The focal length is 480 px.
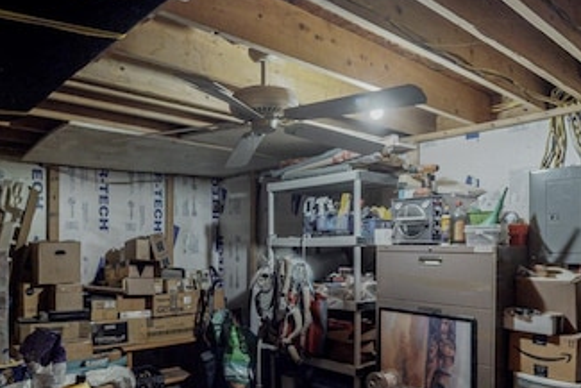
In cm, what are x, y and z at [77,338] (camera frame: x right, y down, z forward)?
(-185, 127, 401)

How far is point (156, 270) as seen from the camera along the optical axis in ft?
15.7

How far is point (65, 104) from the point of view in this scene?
3.07 meters

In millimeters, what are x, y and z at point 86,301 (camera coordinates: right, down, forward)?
(-1938, 1036, 4418)

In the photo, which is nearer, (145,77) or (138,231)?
(145,77)

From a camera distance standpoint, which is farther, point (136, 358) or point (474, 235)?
point (136, 358)

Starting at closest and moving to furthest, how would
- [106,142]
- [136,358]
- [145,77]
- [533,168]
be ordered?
[145,77]
[533,168]
[106,142]
[136,358]

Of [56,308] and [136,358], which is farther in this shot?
[136,358]

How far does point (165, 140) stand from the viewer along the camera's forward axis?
12.4 ft

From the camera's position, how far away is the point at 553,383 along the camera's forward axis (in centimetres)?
259

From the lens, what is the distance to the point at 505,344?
287 centimetres

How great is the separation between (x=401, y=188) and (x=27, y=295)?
3.27 m

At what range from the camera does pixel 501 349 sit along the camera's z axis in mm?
2846

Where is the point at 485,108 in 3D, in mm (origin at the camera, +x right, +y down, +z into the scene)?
(1437, -610, 3637)

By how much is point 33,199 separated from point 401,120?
3.42 metres

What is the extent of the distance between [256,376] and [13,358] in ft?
6.57

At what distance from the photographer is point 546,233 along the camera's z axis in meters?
3.03

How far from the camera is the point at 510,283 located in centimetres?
295

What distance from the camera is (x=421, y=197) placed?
3.40 metres

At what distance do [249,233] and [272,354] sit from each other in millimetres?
1653

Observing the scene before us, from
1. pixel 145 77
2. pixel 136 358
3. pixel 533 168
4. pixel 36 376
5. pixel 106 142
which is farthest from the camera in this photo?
pixel 136 358

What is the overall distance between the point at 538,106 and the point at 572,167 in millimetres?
485

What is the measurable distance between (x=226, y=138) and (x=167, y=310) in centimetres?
192
